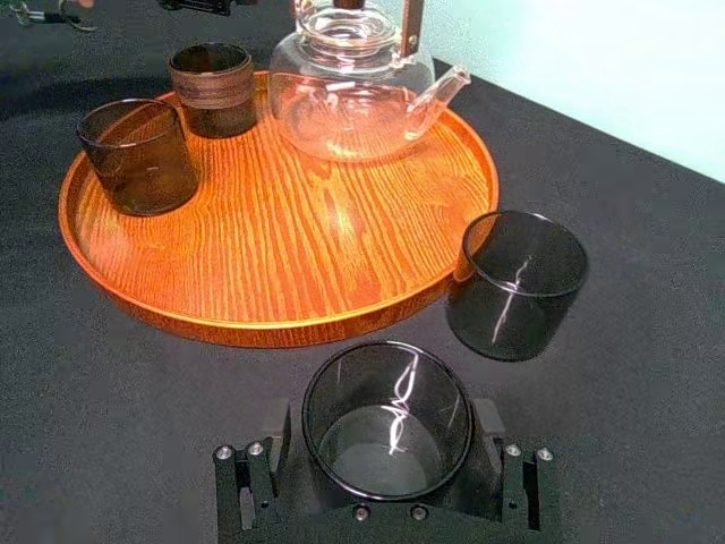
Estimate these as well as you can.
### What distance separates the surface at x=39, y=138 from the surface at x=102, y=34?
0.261 m

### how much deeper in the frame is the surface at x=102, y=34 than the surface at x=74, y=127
0.159 m

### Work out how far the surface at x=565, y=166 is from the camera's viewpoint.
0.388 m

